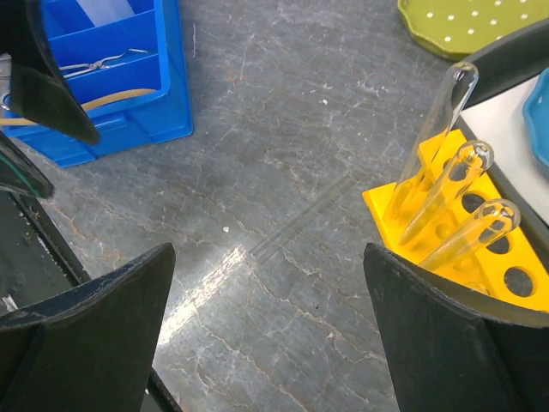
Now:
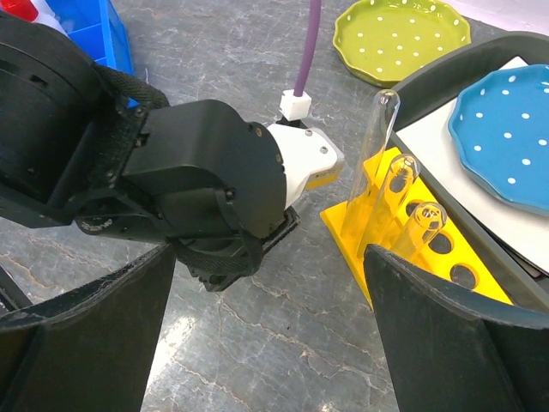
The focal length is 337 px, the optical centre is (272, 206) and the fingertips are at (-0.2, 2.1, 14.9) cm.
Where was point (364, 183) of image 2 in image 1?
[418, 166]
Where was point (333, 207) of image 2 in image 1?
[378, 188]
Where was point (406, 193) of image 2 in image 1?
[468, 184]
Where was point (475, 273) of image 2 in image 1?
[533, 278]
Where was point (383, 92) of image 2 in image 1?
[458, 65]
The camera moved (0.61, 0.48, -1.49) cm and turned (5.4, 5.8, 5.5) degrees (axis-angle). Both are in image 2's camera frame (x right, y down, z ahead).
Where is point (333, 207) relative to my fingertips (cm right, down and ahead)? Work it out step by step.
Same point in image 1: (378, 188)
Lens distortion: small
Corrected for the turn = (378, 188) rotated by (-5.4, -5.8, -5.5) degrees = (341, 212)
Disparity in x = 341 - 333 = 8 px, too small to triangulate
Depth: about 38.3 cm
Right of the camera = (x - centre x) * depth / focal length = (333 - 272) * 38.3 / 337 = 6.9 cm
Down from the camera = (y - centre y) * depth / focal length = (207 - 206) * 38.3 / 337 = 0.1 cm
Offset = (right, down, depth) - fingertips = (6.9, 0.1, 38.3) - (-0.2, 2.1, 14.9) = (7.1, -2.0, 23.4) cm
Would the fingertips close on that exact spot? no
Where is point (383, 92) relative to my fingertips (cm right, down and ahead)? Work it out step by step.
Same point in image 1: (458, 65)
Lens distortion: small, but the shift is too small to rely on once the turn is undone
Depth: about 22.5 cm
Right of the camera = (x - centre x) * depth / focal length = (383 - 272) * 22.5 / 337 = 7.4 cm
Down from the camera = (y - centre y) * depth / focal length = (92 - 206) * 22.5 / 337 = -7.6 cm
Offset = (right, down, depth) - fingertips = (7.4, -7.6, 22.5) - (-0.2, 2.1, 14.9) = (7.6, -9.7, 7.6) cm
Would the fingertips close on that exact spot? no
